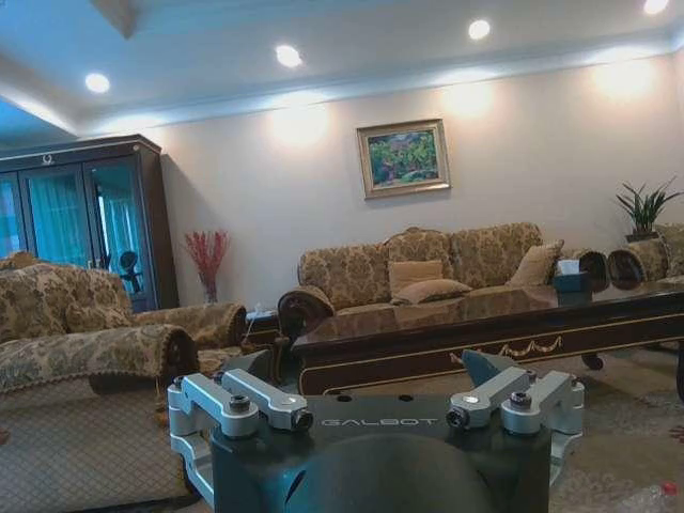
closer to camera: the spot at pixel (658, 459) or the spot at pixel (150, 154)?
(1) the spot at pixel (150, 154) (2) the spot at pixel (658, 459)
2
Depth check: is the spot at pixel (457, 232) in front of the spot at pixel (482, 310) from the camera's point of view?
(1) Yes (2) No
2
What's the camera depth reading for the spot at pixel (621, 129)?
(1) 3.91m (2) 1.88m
1
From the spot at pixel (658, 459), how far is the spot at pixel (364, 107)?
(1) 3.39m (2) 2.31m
1
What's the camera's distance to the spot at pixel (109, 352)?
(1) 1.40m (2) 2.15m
1
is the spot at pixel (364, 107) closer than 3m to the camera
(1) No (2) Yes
1
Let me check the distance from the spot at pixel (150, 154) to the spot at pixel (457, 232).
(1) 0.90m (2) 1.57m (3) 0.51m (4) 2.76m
4
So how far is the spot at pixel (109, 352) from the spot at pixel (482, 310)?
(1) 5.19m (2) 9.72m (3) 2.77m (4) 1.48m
4
